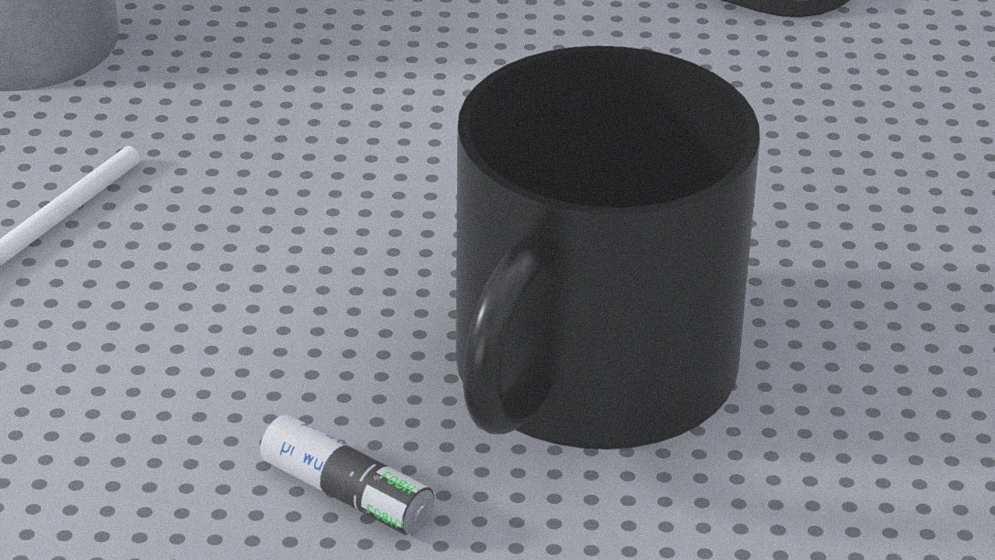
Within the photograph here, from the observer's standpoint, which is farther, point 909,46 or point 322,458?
point 909,46

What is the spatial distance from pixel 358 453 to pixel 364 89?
203 millimetres

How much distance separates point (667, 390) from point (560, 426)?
32 mm

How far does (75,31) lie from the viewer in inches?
33.69

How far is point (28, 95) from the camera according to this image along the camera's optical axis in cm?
85.6

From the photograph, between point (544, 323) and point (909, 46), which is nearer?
point (544, 323)

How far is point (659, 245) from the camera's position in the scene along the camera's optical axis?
2.219 ft

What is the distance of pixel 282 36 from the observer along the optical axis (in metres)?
0.888

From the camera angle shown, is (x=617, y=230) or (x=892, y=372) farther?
(x=892, y=372)

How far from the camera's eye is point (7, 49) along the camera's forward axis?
848 mm

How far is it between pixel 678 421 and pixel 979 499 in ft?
0.281

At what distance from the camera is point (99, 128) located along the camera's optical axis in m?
0.841

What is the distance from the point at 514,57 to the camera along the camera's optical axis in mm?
880

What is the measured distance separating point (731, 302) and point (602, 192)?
0.226ft

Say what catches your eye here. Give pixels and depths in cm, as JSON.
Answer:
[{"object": "mug", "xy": [602, 278], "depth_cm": 68.0}]

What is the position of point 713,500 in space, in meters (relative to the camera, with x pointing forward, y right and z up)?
(0.700, 0.059, -0.060)

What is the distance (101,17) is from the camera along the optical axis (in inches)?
34.05

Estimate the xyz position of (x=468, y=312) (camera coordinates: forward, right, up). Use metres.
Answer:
(0.718, -0.008, -0.009)
